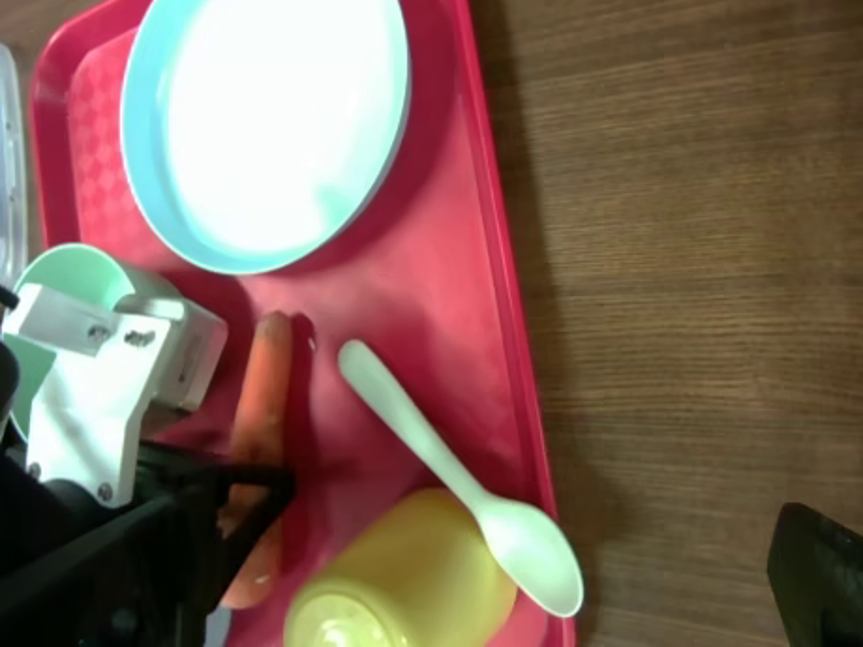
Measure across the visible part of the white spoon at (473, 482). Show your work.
Real span ≈ 15.5 cm
Opposite edges: (353, 342), (581, 607)
Apparent span = √((581 - 353)² + (607 - 342)²) = 350 px
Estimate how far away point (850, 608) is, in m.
0.075
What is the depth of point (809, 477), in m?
0.232
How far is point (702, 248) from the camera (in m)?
0.249
